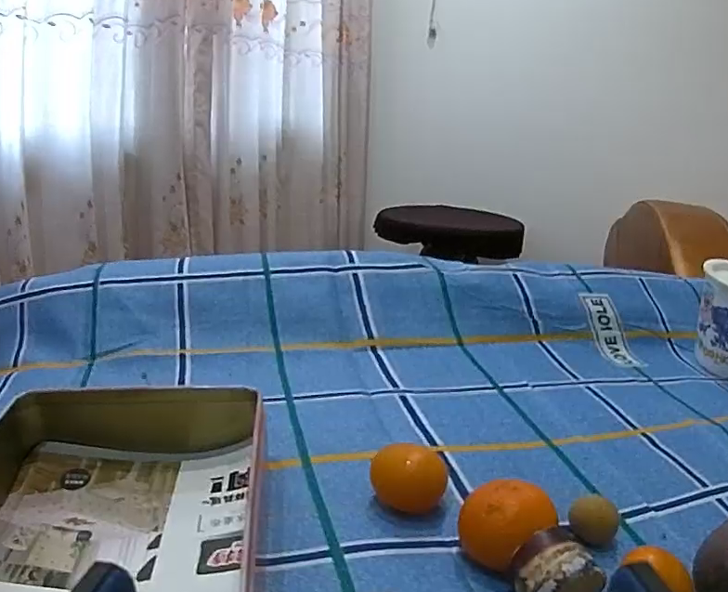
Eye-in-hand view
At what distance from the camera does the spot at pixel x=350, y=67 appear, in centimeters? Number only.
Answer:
238.8
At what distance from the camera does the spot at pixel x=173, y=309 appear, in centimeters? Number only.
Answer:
46.5
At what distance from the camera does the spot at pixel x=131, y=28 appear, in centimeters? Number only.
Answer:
127.0
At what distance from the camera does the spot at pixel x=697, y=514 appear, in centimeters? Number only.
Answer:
26.7
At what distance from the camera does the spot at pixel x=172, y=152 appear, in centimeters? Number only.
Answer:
140.6
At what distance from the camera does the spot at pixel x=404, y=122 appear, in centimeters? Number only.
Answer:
262.9
